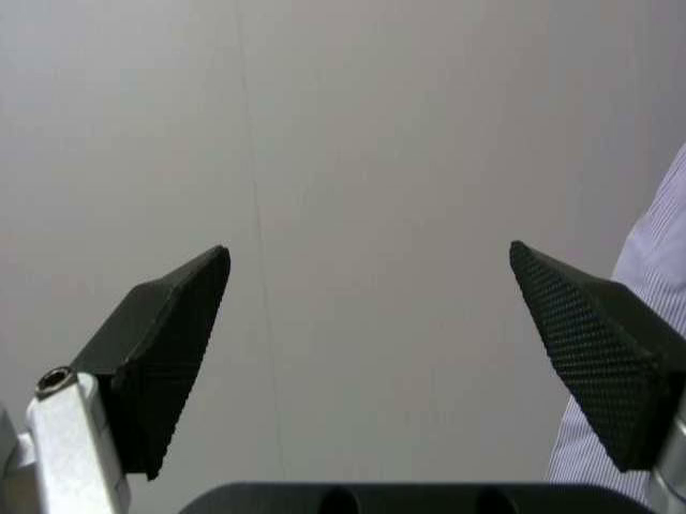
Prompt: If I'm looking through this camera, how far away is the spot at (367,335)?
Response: 61.8 cm

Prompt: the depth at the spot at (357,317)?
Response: 62.4 cm

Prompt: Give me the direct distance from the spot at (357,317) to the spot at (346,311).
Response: 2.2 cm

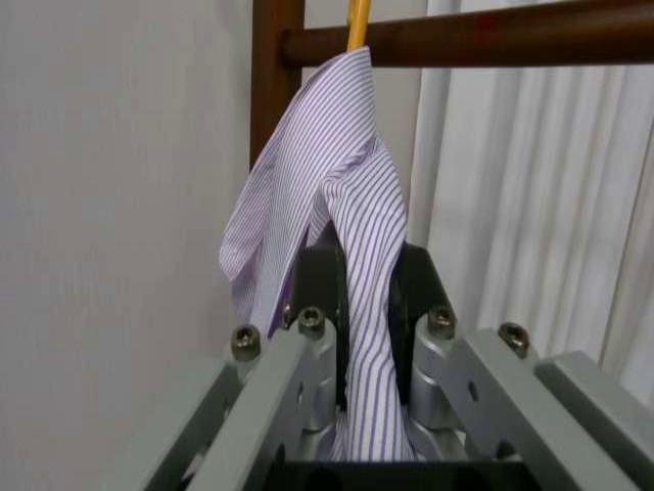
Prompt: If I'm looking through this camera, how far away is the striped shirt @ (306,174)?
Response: 14.2 cm

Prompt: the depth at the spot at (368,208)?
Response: 12.6 cm

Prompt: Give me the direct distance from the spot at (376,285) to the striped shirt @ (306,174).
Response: 5.1 cm

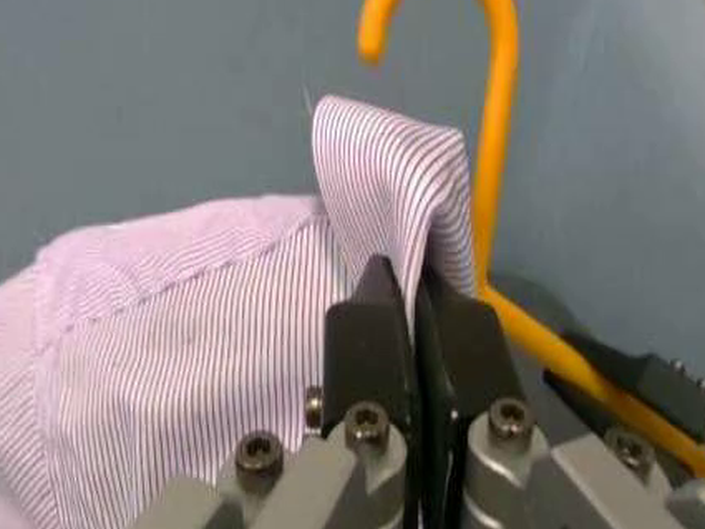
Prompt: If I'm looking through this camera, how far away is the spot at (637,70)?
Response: 59.9 cm

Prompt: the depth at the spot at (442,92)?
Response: 63.2 cm

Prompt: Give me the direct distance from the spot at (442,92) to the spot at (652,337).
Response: 31.5 cm

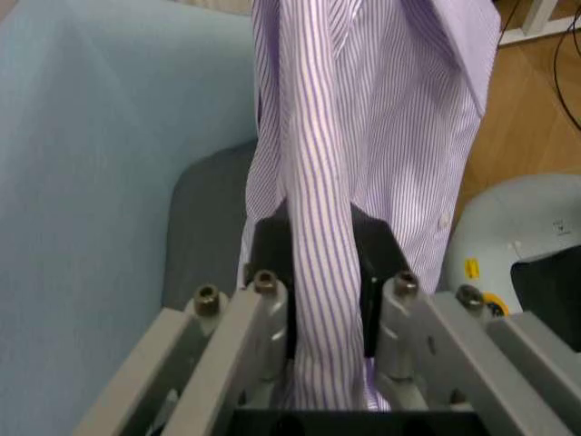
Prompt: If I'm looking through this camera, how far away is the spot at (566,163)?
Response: 108.1 cm

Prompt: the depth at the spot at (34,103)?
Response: 44.2 cm

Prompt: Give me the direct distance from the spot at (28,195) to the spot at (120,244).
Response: 17.0 cm

